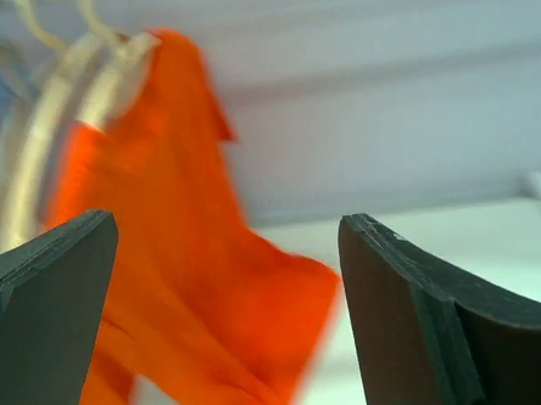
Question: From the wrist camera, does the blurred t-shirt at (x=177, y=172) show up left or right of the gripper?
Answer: It's left for the blurred t-shirt at (x=177, y=172).

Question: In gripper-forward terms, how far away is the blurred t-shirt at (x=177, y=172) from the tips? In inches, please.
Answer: The blurred t-shirt at (x=177, y=172): 9.9 inches.

